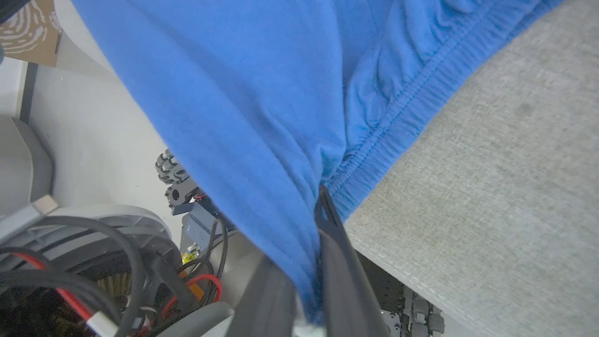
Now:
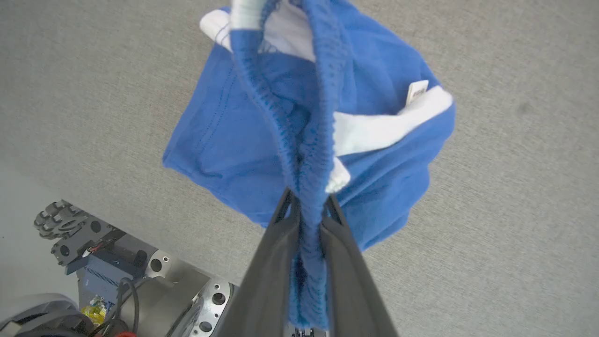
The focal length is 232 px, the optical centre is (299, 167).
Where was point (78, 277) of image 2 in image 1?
[183, 224]
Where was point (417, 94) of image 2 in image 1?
out of view
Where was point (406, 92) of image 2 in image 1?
out of view
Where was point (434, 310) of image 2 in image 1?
out of view
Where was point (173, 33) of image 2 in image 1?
out of view
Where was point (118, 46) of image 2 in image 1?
out of view
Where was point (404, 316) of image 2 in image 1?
out of view
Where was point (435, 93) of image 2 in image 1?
out of view
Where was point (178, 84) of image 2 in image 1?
out of view
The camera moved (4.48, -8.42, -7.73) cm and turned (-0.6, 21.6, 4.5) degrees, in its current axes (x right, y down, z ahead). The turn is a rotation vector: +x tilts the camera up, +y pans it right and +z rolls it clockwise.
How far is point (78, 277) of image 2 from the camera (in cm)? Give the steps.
Same point in image 1: (183, 224)
Lens distortion: too large to triangulate
Depth by eye: about 47.4 cm
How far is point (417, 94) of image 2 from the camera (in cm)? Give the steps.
Same point in image 1: out of view, so can't triangulate
Depth by eye: about 14.8 cm
